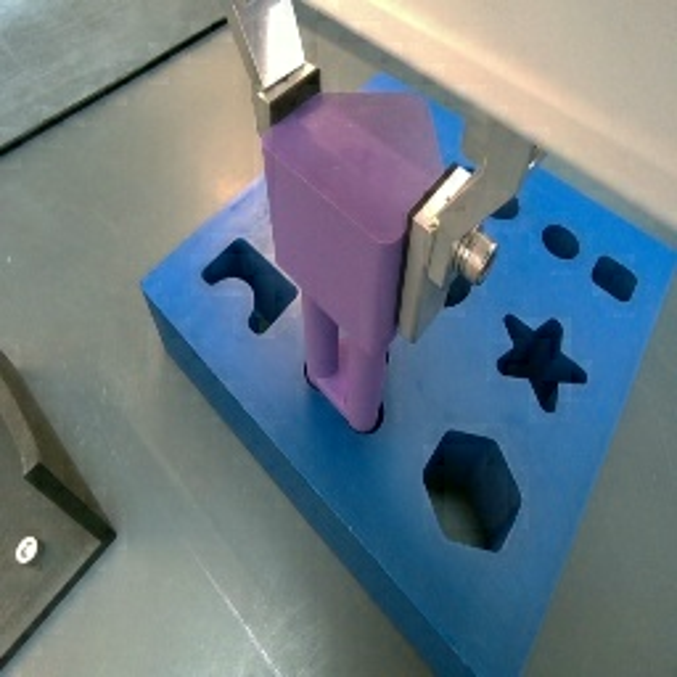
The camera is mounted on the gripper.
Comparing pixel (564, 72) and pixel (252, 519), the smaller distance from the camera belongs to pixel (564, 72).
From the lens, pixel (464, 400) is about 7.9 in away.
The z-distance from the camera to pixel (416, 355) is 8.3 in.
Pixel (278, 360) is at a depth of 8.2 in.
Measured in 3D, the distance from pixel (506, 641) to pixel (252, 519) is 5.1 in.
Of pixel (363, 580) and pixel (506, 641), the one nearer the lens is pixel (506, 641).
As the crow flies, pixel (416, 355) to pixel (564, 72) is 6.0 in.
